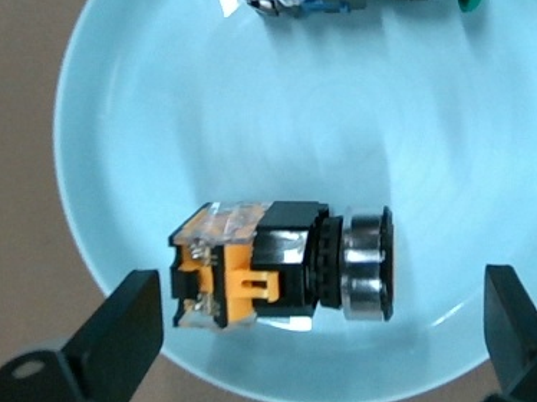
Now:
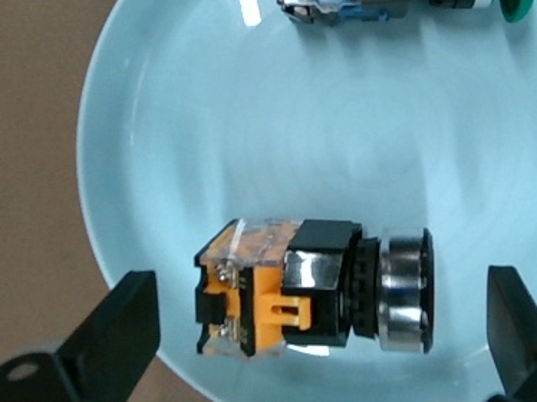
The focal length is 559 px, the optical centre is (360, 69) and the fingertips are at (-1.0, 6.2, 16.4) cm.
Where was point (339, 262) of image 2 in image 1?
[304, 238]
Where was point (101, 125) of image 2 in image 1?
[77, 115]
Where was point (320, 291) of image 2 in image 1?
[287, 266]
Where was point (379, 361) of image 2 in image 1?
[344, 330]
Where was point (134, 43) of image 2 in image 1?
[107, 37]
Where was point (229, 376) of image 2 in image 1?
[204, 347]
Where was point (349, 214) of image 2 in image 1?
[316, 195]
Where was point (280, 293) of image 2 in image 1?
[250, 269]
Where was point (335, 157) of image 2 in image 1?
[302, 141]
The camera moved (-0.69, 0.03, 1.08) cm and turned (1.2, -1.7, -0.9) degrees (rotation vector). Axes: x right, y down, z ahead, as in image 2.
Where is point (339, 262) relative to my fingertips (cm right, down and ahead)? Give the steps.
Match in image 1: (304, 238)
Lens distortion: small
Without the rotation = (304, 238) rotated by (-1.2, 1.7, 0.9) degrees = (318, 250)
Parallax in x = 318 - 339 = -21 px
Pixels from centre = 318 - 360 = -42 px
Depth = (focal length * move right - pixels from centre * move ahead) / parallax = (559 * (-0.69) - (-42) * 1.08) / (-21) = (-385.71 - (-45.36)) / (-21) = -340.35 / (-21) = 16.2 cm
Right of the camera = (x - centre x) * depth / focal length = (339 - 360) * 16.2 / 559 = -0.6 cm
Down from the camera = (y - centre y) * depth / focal length = (262 - 69) * 16.2 / 559 = 5.6 cm
From the fingertips = (right, down, depth) - fingertips = (-0.6, 5.6, 16.2) - (-1.0, 6.2, 16.4) = (0.4, -0.6, -0.2) cm
Between the fingers? yes
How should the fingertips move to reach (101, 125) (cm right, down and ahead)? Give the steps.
Match in image 1: (77, 115)
Lens distortion: small
Without the rotation = (77, 115) rotated by (-1.2, 1.7, 0.9) degrees = (96, 122)
Parallax in x = 96 - 101 = -5 px, too small to triangulate
Depth by eye ≈ 17.5 cm
Right of the camera = (x - centre x) * depth / focal length = (101 - 360) * 17.5 / 559 = -8.1 cm
Down from the camera = (y - centre y) * depth / focal length = (125 - 69) * 17.5 / 559 = 1.8 cm
From the fingertips = (right, down, depth) - fingertips = (-8.1, 1.8, 17.5) - (-1.0, 6.2, 16.4) = (-7.1, -4.4, 1.1) cm
Between the fingers? no
